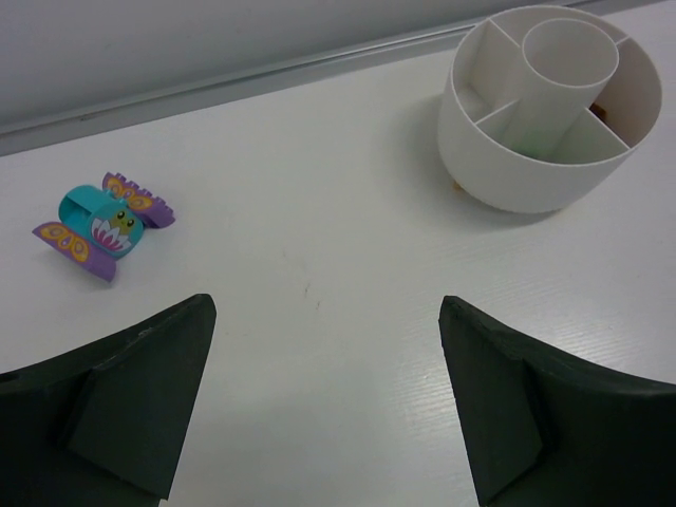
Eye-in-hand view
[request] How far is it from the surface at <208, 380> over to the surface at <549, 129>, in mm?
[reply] About 320 millimetres.
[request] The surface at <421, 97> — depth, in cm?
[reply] The depth is 41.1 centimetres.
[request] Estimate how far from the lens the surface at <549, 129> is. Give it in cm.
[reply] 29.9 centimetres, roughly.
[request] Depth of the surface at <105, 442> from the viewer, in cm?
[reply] 8.4 centimetres, roughly.
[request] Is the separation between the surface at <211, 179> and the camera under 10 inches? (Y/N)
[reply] N.
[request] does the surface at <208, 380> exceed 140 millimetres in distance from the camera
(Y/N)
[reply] Y.
